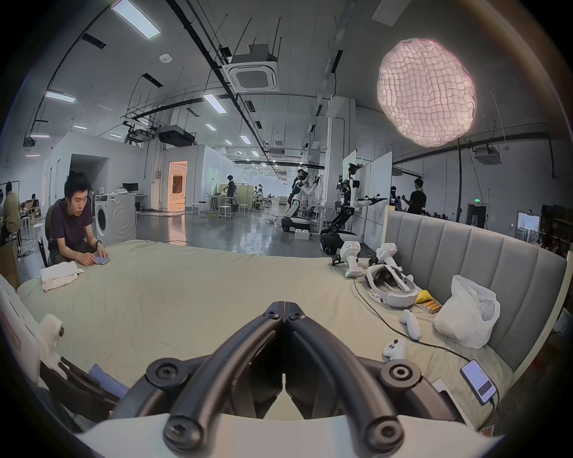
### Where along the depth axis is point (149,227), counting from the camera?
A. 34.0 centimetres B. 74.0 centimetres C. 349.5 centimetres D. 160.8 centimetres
C

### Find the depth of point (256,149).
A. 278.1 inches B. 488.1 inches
A

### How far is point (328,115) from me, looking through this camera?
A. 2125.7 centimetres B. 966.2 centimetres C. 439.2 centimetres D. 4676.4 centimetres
C

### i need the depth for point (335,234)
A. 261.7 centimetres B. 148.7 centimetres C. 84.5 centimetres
A

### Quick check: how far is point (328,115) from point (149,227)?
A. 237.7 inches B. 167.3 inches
A

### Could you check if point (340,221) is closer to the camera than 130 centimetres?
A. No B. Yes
A

